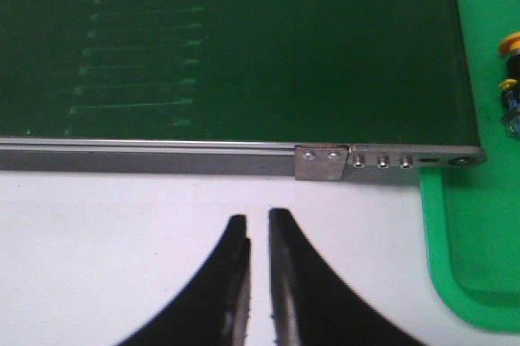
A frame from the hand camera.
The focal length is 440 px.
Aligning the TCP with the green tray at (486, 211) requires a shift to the right.
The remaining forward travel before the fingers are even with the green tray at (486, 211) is 174 mm.
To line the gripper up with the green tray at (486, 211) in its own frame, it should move 156 mm to the right and 95 mm down.
